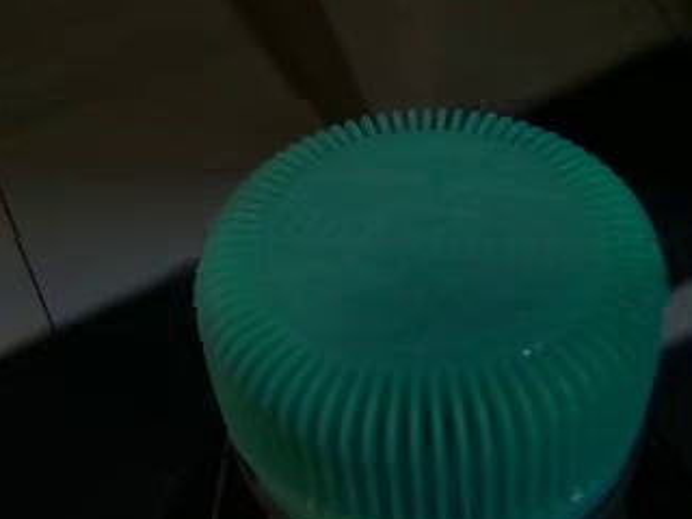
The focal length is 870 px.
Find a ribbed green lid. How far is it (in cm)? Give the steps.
Position in the image: (435, 288)
Endpoints: (202, 339), (660, 339)
Size in pixels = 660 - 202 = 458 px
True size: about 3.5 cm
Depth = focal length * true size / size in pixels = 870 * 3.5 / 458 = 6.6 cm
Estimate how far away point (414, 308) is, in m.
0.064
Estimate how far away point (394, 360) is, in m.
0.061
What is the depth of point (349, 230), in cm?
7.0
